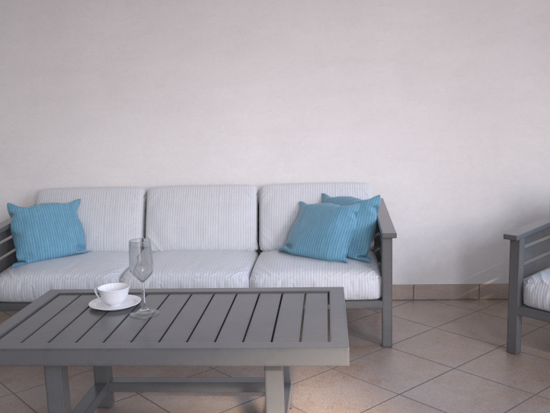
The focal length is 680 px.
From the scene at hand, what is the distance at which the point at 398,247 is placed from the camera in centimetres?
414

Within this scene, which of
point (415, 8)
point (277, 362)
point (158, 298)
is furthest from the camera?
point (415, 8)

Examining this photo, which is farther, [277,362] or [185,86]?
[185,86]

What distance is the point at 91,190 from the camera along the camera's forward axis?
13.2 ft

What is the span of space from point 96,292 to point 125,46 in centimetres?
190

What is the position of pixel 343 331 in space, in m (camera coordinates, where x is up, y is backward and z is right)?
(-0.42, -2.28, 0.23)

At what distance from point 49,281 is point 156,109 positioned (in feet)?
4.09

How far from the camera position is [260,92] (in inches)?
160

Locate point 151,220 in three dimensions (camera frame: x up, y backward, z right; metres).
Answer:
(-0.08, -3.96, -0.72)

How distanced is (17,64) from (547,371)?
3418 millimetres

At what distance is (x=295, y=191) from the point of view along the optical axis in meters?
3.92

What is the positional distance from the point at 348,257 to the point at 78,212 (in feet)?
5.32

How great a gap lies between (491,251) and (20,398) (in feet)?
9.03

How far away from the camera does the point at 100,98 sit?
4.14 meters

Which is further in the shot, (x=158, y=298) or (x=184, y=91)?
(x=184, y=91)

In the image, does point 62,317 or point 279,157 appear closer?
point 62,317

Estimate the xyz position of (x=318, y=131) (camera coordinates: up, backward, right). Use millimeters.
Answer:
(450, -4069, 263)

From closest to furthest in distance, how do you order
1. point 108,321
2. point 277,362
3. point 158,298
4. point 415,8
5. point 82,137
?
point 277,362 < point 108,321 < point 158,298 < point 415,8 < point 82,137

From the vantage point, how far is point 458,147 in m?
4.02

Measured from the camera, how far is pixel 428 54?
3.95 m

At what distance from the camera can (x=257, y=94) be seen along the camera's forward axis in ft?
13.3

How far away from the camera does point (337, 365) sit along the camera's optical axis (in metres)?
2.13

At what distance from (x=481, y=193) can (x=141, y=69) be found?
218 cm
